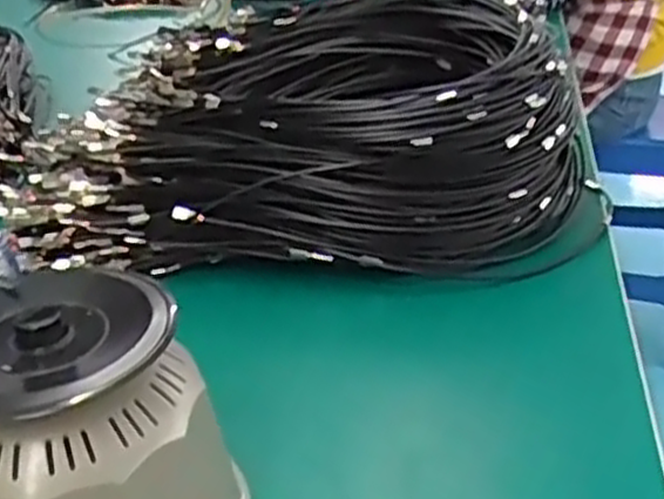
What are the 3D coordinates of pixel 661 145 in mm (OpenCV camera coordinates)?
(628, -199, 1694)

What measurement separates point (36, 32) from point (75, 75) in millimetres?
276

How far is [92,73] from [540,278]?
91.9cm

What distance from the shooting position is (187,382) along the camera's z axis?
1.304 ft

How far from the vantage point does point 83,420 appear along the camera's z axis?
35.6 centimetres

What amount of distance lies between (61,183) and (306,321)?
27.5cm

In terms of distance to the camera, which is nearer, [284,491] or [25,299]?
[25,299]

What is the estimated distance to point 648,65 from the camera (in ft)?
5.444

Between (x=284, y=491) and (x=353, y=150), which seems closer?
(x=284, y=491)

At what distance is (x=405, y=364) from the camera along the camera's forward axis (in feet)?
1.986

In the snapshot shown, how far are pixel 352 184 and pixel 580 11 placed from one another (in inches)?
40.00

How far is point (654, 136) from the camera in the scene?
67.55 inches

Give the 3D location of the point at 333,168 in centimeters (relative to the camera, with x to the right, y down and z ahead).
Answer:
(0.1, -6.5, 69.9)

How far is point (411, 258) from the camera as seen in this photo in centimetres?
69.5

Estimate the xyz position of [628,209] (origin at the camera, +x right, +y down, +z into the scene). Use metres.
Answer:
(0.713, -0.096, 2.133)

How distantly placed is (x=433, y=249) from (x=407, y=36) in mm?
288

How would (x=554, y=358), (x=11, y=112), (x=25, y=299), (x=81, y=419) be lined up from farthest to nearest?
1. (x=11, y=112)
2. (x=554, y=358)
3. (x=25, y=299)
4. (x=81, y=419)

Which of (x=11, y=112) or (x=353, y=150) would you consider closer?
(x=353, y=150)

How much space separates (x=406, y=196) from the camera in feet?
2.273

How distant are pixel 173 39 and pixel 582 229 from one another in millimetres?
785

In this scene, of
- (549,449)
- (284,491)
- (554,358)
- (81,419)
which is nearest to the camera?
(81,419)

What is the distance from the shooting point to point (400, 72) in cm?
88.2

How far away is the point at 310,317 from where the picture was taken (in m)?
0.644
